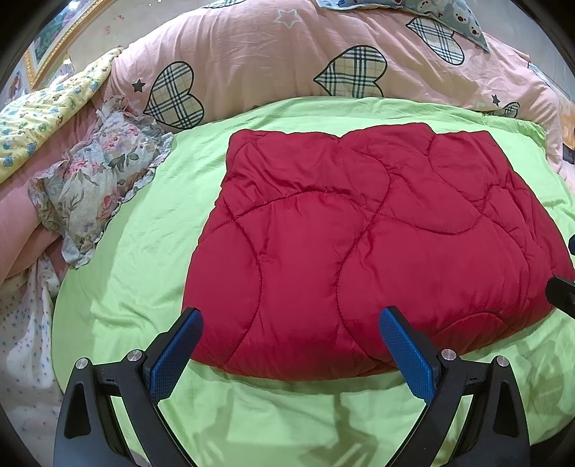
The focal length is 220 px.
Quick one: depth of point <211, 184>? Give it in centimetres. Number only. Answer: 44.8
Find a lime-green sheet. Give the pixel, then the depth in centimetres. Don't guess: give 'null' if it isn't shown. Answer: <144, 223>, 42.3 centimeters
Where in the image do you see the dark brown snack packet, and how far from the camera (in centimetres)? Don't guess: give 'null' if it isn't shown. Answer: null
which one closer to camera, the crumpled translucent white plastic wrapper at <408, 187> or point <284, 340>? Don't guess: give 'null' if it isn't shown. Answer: null
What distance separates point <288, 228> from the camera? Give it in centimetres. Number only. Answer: 21.5
